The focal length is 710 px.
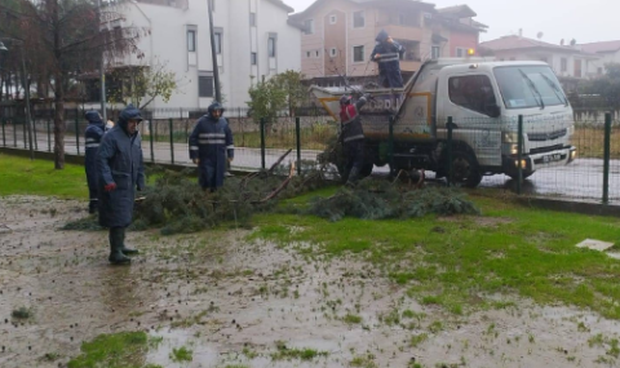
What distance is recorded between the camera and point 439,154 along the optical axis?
13141mm

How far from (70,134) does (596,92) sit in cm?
2614

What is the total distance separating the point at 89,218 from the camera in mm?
11332

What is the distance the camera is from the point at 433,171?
1375 centimetres

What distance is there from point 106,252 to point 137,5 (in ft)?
116

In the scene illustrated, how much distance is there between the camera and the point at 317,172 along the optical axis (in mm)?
14412

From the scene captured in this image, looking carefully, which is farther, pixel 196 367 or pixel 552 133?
pixel 552 133

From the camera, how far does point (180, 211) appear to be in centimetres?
1109

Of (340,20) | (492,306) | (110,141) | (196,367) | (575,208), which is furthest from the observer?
(340,20)

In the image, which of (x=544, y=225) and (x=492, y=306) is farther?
(x=544, y=225)

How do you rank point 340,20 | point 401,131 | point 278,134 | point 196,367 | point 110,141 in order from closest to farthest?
point 196,367
point 110,141
point 401,131
point 278,134
point 340,20

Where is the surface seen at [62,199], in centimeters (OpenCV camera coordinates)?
(-514, 32, 1477)

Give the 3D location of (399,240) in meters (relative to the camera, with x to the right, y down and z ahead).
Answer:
(1.15, 0.73, 9.02)

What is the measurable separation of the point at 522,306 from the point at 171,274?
3865 millimetres

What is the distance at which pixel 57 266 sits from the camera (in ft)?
28.2

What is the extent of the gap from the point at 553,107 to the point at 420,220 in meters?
3.94

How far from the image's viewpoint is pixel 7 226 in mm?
11572

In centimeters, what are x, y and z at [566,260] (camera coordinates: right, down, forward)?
(276, 82, 759)

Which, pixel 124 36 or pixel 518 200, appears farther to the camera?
pixel 124 36

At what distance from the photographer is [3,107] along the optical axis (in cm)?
5413

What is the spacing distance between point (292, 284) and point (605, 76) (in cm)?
3900

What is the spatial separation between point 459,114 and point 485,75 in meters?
0.83

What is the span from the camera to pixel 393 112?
1394 cm
